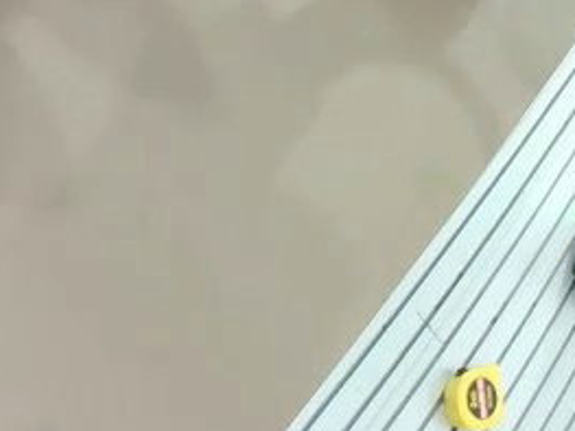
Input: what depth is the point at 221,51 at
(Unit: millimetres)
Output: 509 mm
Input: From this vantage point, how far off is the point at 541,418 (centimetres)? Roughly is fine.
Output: 78 cm
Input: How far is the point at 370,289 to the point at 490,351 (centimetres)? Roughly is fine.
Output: 28 cm
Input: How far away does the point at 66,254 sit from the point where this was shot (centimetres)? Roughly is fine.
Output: 43 cm
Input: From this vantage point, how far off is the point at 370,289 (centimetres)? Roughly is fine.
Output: 53 cm
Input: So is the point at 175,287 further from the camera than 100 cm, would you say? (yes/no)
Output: no
